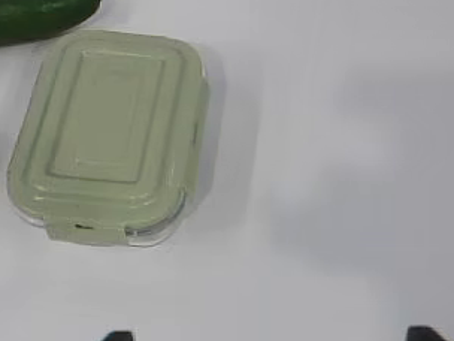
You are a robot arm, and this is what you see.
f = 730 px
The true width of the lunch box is 107 mm.
